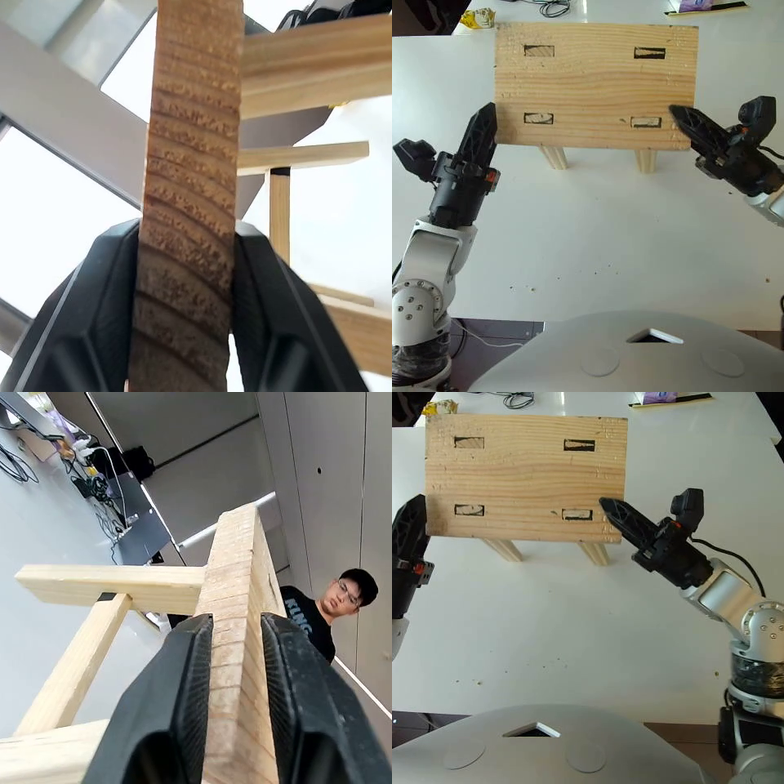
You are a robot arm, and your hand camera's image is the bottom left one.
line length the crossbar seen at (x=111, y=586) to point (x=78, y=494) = 101.4 cm
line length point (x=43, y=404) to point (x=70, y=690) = 152.3 cm
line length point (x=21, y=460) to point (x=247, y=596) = 79.7 cm
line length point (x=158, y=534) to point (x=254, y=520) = 90.0 cm
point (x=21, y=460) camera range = 69.5 cm
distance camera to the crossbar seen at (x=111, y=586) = 19.2 cm
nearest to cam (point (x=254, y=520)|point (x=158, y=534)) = point (x=254, y=520)
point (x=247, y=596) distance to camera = 11.4 cm
